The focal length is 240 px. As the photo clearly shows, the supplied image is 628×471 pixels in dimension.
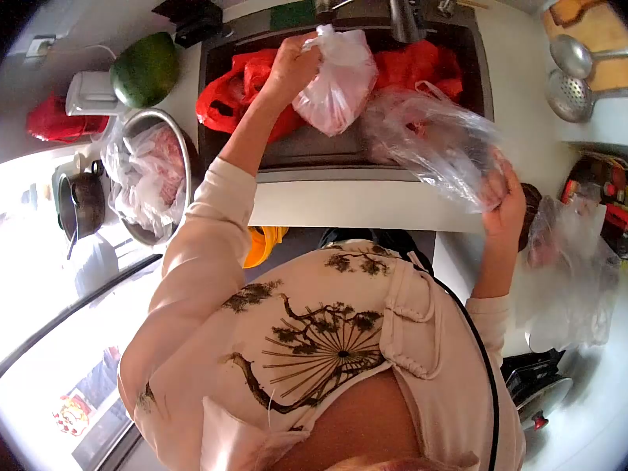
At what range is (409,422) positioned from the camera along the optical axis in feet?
0.42

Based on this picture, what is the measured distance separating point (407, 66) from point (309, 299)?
521mm

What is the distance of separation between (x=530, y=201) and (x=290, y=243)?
3.578ft

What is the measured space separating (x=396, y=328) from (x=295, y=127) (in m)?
0.53

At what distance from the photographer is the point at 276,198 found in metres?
1.04

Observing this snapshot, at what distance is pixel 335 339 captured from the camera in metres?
0.19

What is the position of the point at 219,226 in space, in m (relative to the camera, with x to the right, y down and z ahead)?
(-0.128, -0.013, 0.309)

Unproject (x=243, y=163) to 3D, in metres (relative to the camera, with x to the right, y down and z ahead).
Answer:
(-0.095, -0.097, 0.306)

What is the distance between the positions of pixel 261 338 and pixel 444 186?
0.34 metres

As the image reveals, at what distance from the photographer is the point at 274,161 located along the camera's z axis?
0.60m

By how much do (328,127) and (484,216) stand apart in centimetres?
30.0

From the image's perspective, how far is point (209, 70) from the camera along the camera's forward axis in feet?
1.53

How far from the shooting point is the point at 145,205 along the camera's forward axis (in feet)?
1.57

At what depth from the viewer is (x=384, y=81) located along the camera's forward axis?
17.12 inches

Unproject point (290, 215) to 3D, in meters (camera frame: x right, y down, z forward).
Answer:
(-0.101, -0.085, 1.039)

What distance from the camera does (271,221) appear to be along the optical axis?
104.2 centimetres

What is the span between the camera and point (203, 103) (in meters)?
0.36
